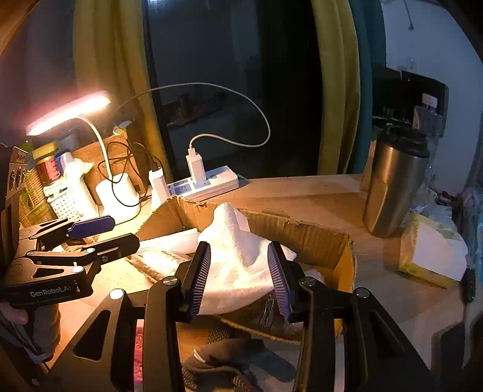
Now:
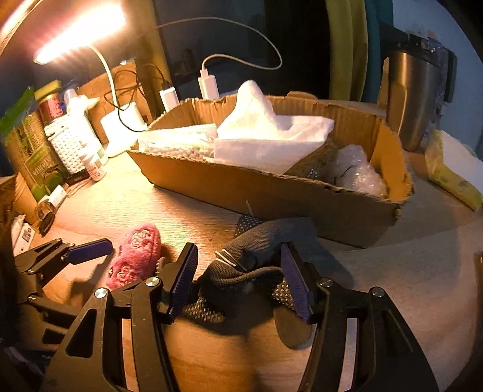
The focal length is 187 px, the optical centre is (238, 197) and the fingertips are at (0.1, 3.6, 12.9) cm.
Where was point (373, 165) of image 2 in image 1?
[332, 283]
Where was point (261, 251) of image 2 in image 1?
[223, 358]
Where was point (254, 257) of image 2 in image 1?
[218, 360]
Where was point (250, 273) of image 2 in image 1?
[215, 369]
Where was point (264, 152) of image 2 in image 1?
[224, 304]
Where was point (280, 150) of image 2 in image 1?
[238, 301]
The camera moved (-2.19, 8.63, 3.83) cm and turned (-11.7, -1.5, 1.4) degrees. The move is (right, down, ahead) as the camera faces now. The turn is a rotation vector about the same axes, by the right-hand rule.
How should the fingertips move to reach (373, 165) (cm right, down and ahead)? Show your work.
In image 1: (332, 283)
Lens distortion: too large to triangulate
Depth by eye: about 16.2 cm
Right of the camera: about 14.7 cm
Down from the camera: about -3.5 cm
From the fingertips = (right, down, depth) - fingertips = (14.7, -3.5, 16.2) - (0.1, 3.6, 12.9) = (14.6, -7.1, 3.3) cm
Between the fingers? no
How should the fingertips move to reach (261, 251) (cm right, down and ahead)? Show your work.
In image 1: (223, 358)
Lens distortion: too large to triangulate
Depth by eye: about 11.7 cm
Right of the camera = (x - centre x) * depth / focal length = (261 - 238) * 11.7 / 187 = 1.4 cm
Down from the camera = (y - centre y) * depth / focal length = (251 - 197) * 11.7 / 187 = 3.4 cm
From the fingertips = (right, down, depth) - fingertips = (1.4, 3.4, 11.7) - (0.1, 3.6, 12.9) = (1.3, -0.2, -1.2) cm
Between the fingers? yes
